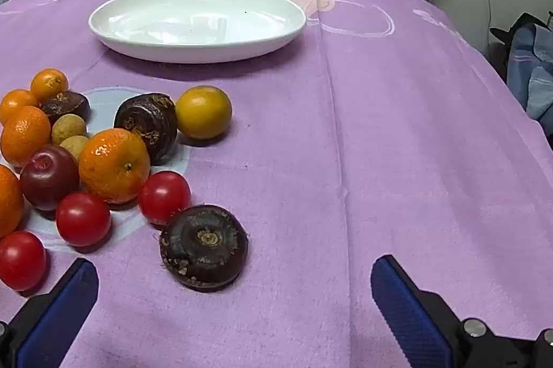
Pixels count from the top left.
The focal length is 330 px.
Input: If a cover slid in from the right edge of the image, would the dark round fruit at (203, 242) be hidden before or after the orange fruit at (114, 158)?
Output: Before
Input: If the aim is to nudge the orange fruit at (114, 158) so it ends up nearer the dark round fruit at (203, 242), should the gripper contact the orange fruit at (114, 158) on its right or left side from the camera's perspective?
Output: Left
